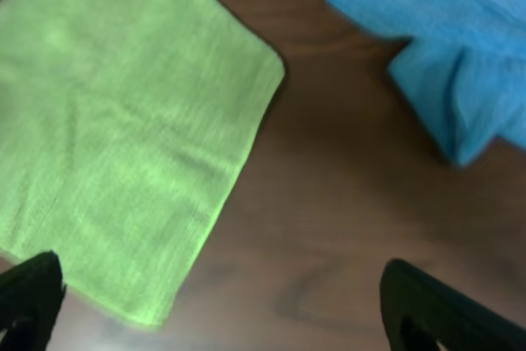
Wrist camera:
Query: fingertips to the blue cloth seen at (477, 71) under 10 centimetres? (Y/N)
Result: N.
